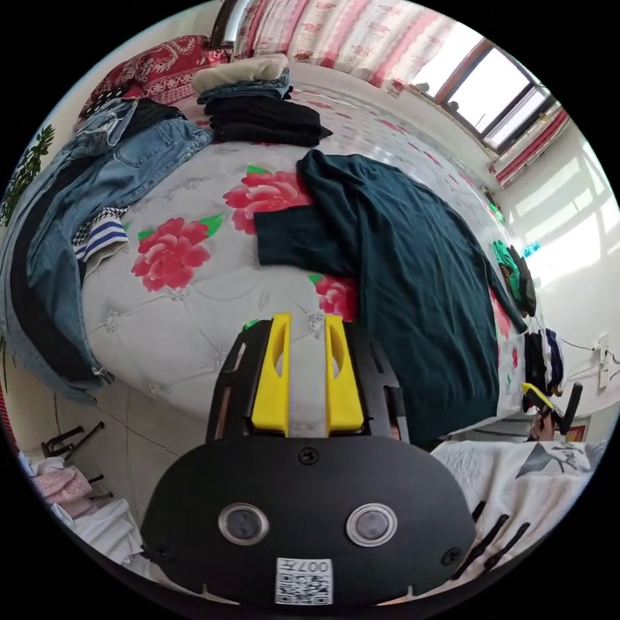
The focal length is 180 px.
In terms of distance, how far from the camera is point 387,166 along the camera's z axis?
420mm

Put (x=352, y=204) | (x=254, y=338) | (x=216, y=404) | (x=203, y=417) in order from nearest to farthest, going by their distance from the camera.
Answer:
(x=216, y=404) < (x=254, y=338) < (x=203, y=417) < (x=352, y=204)

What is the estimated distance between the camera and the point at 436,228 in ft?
1.266

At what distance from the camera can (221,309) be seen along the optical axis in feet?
0.674

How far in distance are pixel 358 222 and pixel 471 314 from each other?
0.341m

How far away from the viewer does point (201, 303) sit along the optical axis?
0.201 m

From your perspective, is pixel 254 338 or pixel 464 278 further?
pixel 464 278

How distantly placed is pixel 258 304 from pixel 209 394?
4.87 inches

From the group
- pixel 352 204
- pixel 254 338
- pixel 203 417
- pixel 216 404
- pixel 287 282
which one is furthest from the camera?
pixel 352 204

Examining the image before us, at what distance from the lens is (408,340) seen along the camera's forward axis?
0.840 feet

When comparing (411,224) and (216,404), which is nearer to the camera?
(216,404)

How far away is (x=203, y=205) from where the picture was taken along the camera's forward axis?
240 millimetres

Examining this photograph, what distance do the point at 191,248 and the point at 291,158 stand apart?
1.046ft

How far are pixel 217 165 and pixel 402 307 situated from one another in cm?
46.2

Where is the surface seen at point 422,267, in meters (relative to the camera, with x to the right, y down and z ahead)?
(0.216, -0.094, 0.312)

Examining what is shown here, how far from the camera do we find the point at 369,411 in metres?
0.064

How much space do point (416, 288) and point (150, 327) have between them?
1.353 feet

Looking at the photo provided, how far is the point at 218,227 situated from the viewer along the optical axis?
236mm

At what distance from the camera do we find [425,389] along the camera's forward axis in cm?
24.2

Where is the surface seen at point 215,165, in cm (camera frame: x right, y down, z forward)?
(-20.8, -31.8, 27.4)

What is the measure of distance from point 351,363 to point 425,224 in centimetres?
46.5

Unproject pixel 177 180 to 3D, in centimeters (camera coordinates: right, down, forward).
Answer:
(-27.6, -27.3, 24.3)

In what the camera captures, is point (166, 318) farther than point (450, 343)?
No
